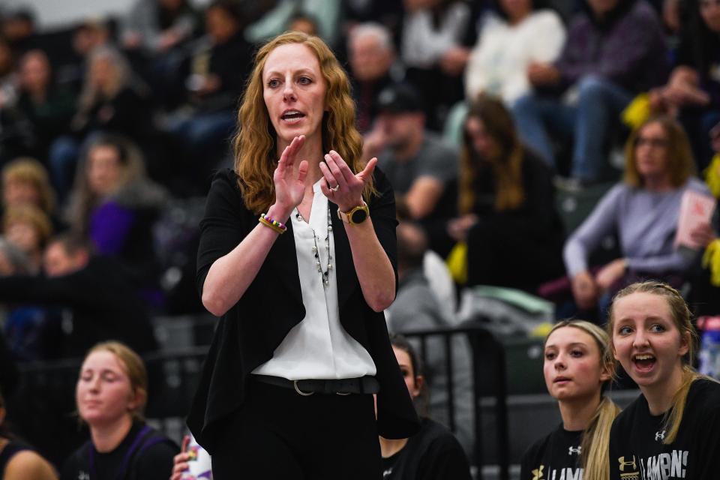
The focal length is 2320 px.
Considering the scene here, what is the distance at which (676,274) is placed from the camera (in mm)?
11945

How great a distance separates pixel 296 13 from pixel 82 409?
1233cm

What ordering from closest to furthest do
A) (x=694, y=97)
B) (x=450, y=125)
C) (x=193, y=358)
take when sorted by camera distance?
(x=193, y=358)
(x=694, y=97)
(x=450, y=125)

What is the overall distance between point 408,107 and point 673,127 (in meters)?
4.54

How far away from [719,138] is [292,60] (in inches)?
206

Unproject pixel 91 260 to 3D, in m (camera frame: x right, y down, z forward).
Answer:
(-1.65, 0.13, 14.28)

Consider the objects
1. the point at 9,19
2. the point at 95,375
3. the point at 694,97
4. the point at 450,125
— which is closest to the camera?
the point at 95,375

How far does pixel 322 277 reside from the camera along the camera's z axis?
6242mm

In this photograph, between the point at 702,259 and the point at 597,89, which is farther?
the point at 597,89

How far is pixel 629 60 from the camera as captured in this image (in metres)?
16.3

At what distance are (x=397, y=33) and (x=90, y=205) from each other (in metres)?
4.36

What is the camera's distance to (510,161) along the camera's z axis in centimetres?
1486

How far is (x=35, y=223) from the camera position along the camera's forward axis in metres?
16.7

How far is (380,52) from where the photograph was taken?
19.0 metres

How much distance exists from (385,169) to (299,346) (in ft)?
36.4

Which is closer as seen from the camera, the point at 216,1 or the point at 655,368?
the point at 655,368

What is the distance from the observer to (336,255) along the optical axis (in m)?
6.29

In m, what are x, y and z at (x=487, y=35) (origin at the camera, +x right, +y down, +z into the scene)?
(1.03, -1.64, 18.67)

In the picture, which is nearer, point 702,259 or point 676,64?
point 702,259

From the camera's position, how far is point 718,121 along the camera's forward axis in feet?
45.7

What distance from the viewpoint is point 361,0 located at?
22281 millimetres

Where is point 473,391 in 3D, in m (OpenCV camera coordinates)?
(0.53, 0.71, 10.90)

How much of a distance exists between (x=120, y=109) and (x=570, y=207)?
6893 millimetres
